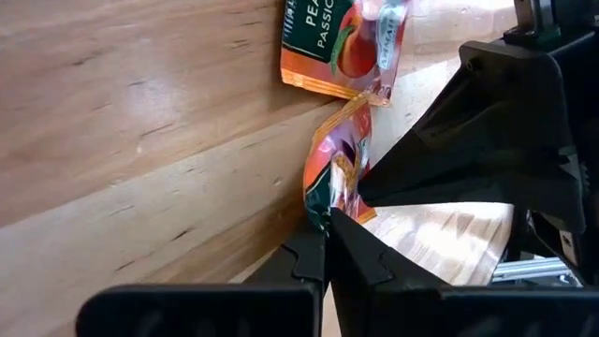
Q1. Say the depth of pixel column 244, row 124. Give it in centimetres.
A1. Maybe 6.9 cm.

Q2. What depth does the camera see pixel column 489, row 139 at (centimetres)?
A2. Around 12.3 cm.

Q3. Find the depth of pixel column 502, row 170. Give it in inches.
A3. 4.9 in, roughly.

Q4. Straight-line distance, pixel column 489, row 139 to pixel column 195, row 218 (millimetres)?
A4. 117 mm

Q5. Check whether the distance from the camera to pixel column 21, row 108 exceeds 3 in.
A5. Nope.

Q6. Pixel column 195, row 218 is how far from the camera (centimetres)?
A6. Somewhere near 6.6 cm.

